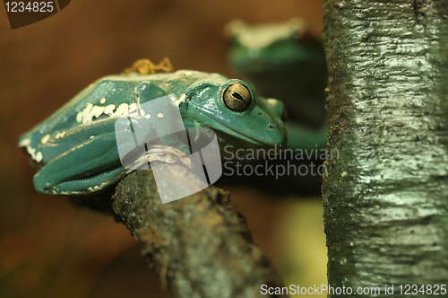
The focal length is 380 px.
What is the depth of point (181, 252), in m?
0.068
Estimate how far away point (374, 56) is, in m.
0.087
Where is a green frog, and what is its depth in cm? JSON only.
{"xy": [117, 97], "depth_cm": 11.0}
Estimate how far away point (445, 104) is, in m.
0.080
